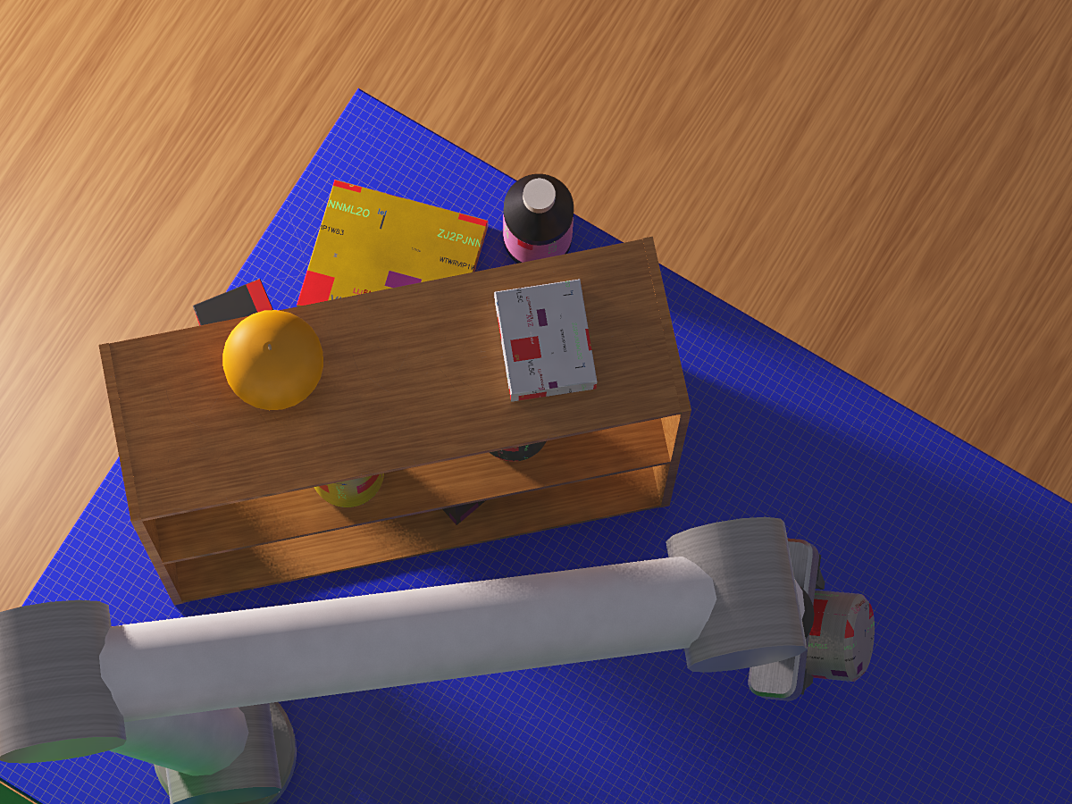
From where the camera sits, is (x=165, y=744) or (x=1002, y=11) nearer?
(x=165, y=744)

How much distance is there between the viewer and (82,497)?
4.077 meters

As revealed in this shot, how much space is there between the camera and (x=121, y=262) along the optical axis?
13.598 feet

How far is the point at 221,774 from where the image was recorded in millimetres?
3109

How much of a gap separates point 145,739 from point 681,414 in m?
0.526

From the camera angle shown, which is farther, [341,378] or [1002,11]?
[1002,11]

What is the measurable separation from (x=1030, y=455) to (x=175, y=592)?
1.267 meters

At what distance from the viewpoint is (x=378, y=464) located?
9.592 ft

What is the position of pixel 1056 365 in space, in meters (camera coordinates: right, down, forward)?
(0.618, -0.043, 4.126)

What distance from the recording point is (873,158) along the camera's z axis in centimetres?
418.4

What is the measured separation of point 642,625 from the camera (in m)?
2.853

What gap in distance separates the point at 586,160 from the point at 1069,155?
0.583 meters

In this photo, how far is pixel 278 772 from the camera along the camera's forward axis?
3.155 m

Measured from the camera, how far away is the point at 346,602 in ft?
9.198

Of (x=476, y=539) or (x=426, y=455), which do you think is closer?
(x=426, y=455)

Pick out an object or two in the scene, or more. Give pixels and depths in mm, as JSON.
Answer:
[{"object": "box", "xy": [387, 244], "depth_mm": 3354}]

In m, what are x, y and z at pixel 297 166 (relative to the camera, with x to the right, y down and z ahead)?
(-0.287, -0.283, 4.175)

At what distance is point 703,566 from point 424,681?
25.3 cm
